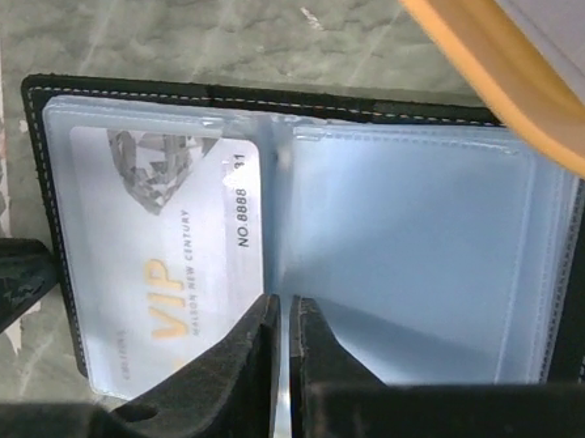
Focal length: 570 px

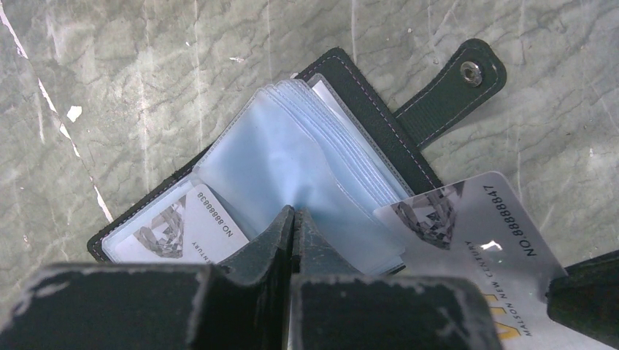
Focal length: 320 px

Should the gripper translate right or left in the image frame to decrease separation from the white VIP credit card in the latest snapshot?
left
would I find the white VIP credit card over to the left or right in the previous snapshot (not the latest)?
left
